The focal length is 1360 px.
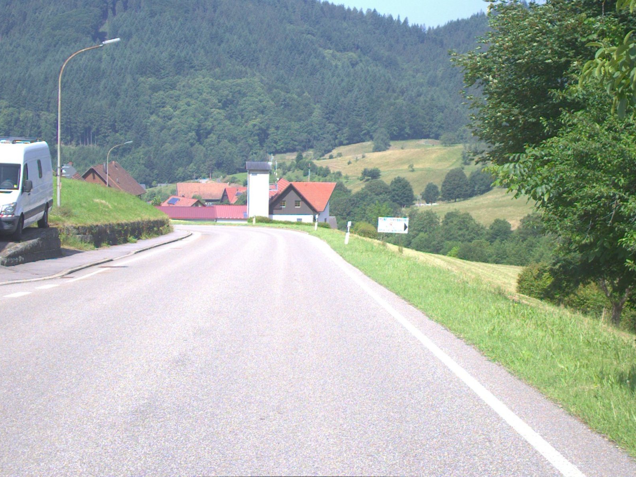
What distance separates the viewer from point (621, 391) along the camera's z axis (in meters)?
10.9

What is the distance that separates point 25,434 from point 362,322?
31.4ft

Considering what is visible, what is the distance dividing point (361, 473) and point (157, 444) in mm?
1554

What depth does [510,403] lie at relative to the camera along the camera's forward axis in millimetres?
10855

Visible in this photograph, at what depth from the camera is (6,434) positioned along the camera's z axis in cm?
912

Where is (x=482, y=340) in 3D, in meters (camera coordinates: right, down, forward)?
(1.92, 1.18, 15.92)

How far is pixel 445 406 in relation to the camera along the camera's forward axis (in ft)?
34.8

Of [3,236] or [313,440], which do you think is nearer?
[313,440]

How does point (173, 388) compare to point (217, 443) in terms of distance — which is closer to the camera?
point (217, 443)

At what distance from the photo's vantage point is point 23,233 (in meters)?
38.1

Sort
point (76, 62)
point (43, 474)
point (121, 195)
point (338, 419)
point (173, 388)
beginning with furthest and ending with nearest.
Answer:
point (121, 195) → point (76, 62) → point (173, 388) → point (338, 419) → point (43, 474)

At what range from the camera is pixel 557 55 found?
22.6m

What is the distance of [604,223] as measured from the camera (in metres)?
22.0

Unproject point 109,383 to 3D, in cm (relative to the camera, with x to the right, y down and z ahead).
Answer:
(-179, 124, 1166)

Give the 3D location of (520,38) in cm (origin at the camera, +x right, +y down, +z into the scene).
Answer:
(357, -350, 2405)

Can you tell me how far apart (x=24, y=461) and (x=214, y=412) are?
215cm

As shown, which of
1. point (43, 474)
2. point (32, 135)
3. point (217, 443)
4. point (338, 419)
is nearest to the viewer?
point (43, 474)

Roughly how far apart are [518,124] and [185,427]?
1601 centimetres

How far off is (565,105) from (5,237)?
60.0 feet

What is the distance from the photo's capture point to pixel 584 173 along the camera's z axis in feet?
71.3

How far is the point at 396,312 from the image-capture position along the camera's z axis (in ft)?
65.2

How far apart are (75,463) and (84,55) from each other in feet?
134

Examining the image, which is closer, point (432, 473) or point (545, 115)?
point (432, 473)
